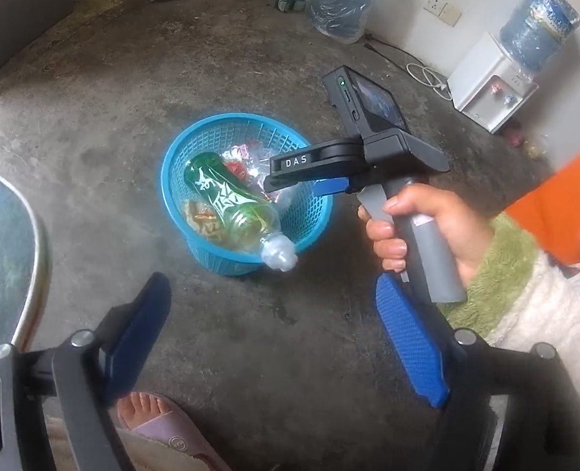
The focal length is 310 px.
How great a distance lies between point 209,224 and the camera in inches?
16.79

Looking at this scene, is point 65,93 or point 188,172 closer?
point 188,172

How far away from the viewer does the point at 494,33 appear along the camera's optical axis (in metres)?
0.984

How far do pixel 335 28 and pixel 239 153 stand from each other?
916mm

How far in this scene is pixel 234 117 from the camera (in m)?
0.468

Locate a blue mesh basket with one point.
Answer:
[314,228]

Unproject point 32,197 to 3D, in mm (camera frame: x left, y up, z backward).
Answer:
(551, 62, -494)

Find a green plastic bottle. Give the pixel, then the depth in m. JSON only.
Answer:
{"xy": [230, 205], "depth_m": 0.402}

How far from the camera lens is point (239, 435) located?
0.477 m

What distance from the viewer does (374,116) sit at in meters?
0.236

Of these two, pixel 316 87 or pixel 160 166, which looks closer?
pixel 160 166

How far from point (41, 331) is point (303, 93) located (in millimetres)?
903

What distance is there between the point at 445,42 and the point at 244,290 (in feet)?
4.609

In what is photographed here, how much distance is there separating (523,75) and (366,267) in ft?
3.482

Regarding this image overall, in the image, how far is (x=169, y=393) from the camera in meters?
0.470

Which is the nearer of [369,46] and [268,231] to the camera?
[268,231]

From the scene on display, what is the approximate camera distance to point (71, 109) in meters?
0.596

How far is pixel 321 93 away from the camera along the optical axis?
88.3cm

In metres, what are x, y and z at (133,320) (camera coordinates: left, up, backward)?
(0.049, -0.028, -0.087)
